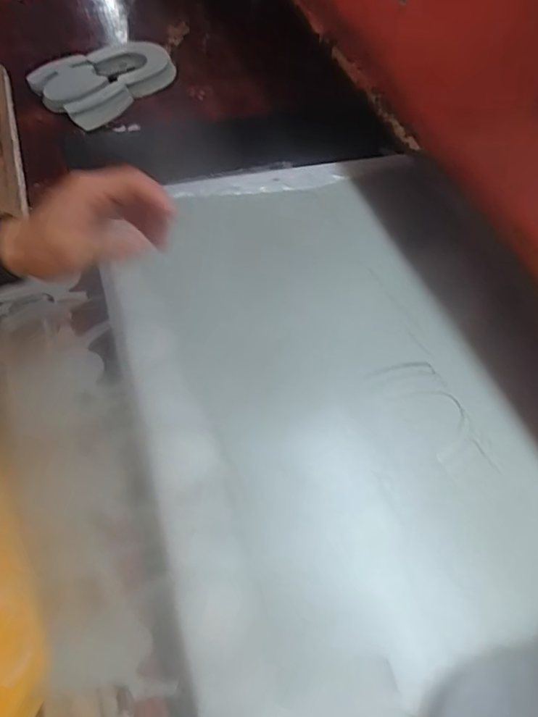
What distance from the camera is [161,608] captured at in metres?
0.36

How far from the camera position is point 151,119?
29.10 inches

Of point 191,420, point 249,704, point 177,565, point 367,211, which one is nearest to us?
point 249,704

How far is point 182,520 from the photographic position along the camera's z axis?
15.62 inches

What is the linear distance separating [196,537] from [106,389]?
0.15 m

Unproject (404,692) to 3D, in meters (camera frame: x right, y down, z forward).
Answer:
(0.080, 0.198, 0.335)

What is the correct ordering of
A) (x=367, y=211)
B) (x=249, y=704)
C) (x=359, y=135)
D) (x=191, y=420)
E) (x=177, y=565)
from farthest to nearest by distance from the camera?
(x=359, y=135), (x=367, y=211), (x=191, y=420), (x=177, y=565), (x=249, y=704)

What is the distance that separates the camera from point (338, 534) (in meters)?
0.40

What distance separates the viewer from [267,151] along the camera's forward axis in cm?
72.3

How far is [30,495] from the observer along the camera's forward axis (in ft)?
1.33

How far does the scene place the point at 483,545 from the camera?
0.39 m

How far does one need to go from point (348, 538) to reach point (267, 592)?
0.07m

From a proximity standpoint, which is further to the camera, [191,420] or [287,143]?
[287,143]

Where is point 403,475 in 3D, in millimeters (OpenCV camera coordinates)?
(100, 87, 423)

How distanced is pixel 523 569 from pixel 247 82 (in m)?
0.67

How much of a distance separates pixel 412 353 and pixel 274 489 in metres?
0.17

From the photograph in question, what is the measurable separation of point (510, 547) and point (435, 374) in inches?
5.66

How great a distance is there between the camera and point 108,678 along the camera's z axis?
346 millimetres

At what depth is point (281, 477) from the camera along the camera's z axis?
0.42m

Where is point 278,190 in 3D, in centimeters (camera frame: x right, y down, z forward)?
(1.0, -17.5, 59.2)

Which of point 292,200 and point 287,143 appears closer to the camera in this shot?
point 292,200

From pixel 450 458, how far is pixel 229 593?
0.19m

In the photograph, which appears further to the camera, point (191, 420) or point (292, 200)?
point (292, 200)
